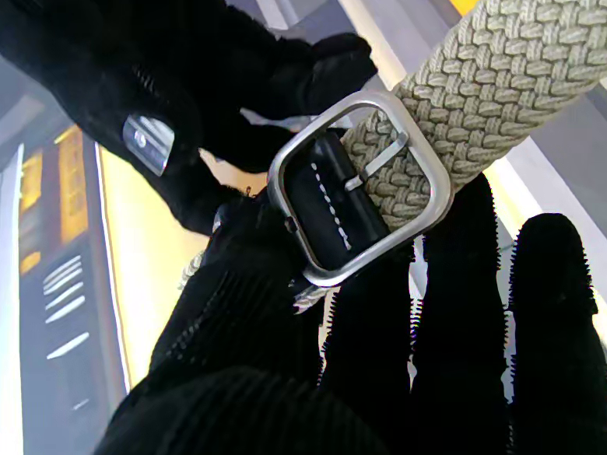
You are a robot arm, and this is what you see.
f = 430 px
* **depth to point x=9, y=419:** 0.65 meters.
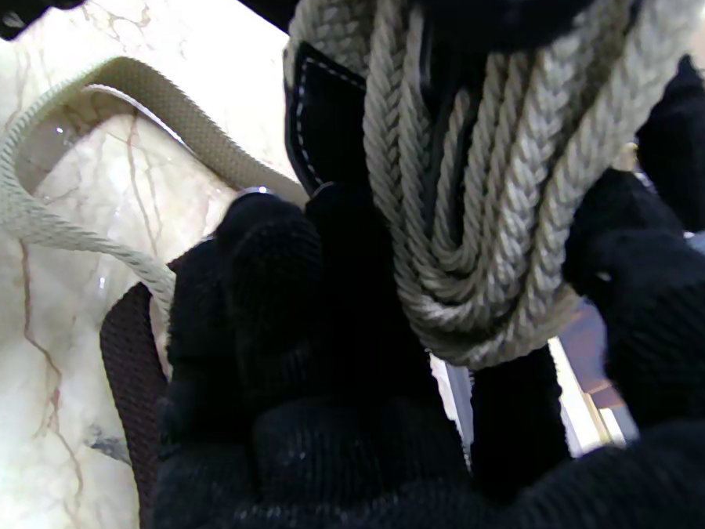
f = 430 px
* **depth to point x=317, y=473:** 0.07 meters.
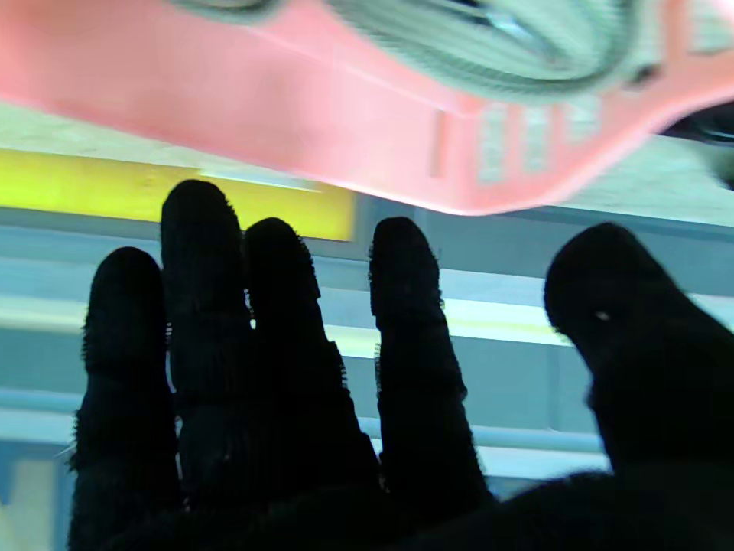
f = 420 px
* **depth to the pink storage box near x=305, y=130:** 0.16 meters.
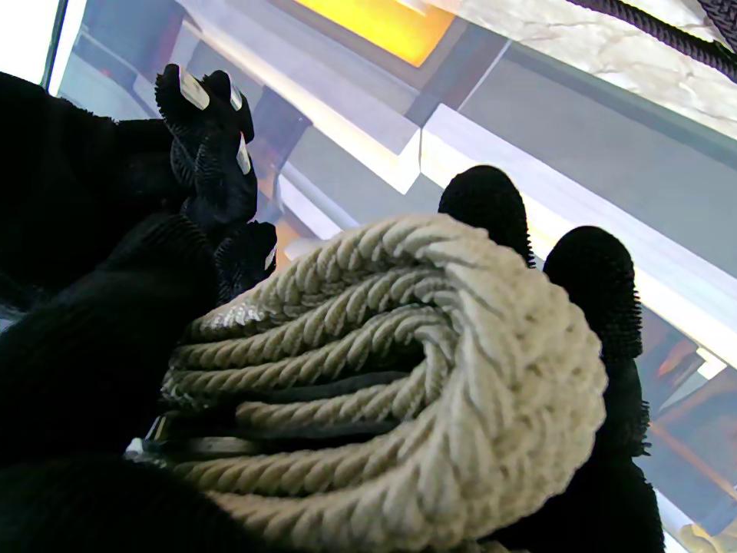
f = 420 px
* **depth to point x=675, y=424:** 0.30 meters.
